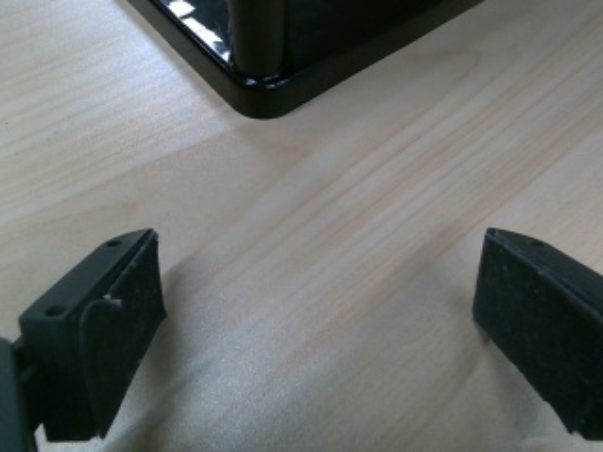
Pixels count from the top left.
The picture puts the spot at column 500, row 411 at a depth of 9.5 cm.
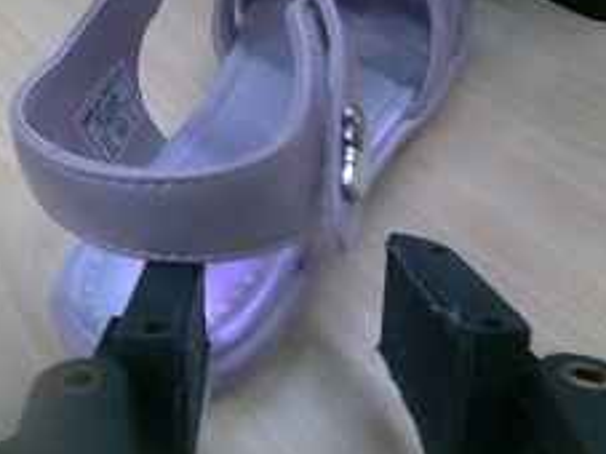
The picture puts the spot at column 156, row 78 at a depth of 19.1 cm.
